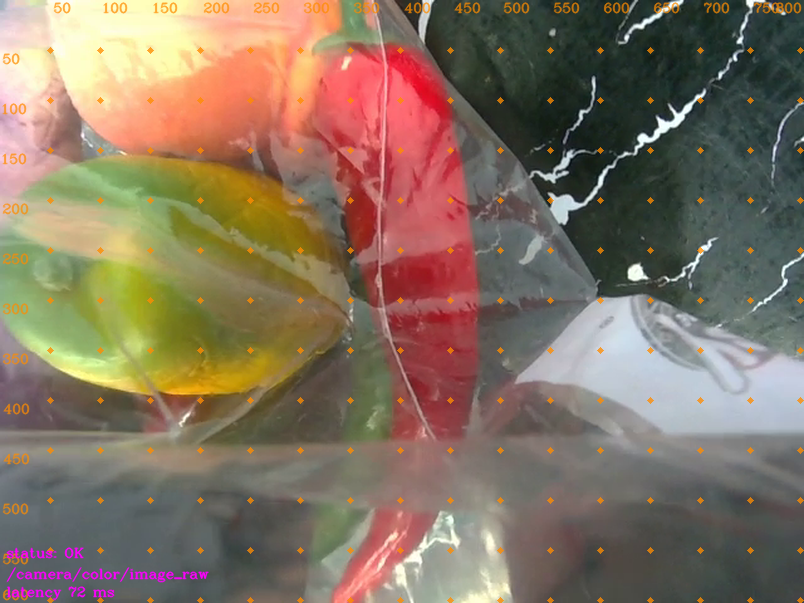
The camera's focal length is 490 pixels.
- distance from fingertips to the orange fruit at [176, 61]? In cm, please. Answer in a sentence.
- It measures 9.8 cm.
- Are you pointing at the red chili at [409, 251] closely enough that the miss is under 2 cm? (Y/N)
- N
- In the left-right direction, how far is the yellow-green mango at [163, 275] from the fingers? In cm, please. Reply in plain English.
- 4.5 cm left to line up with the yellow-green mango at [163, 275].
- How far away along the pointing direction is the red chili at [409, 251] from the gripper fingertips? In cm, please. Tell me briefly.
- About 0.6 cm, forward only.
